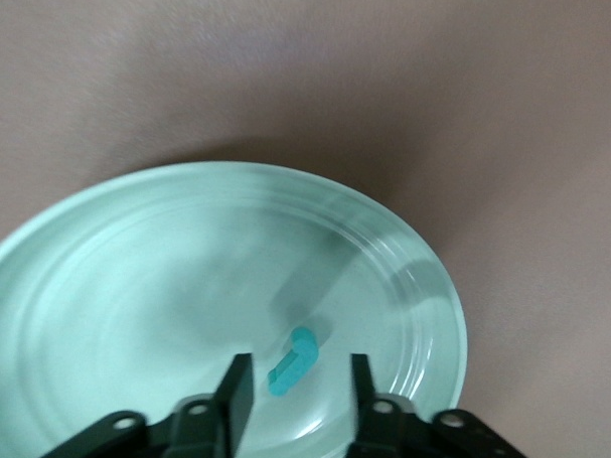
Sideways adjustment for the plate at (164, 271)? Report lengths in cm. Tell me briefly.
Close to 5.2 cm to the left.

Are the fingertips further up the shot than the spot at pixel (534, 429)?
Yes.

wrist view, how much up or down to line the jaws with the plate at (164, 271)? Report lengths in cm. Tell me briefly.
Estimate: 4.6 cm up.

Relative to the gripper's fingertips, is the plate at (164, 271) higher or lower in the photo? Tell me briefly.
In the photo, the plate at (164, 271) appears higher than the gripper's fingertips.

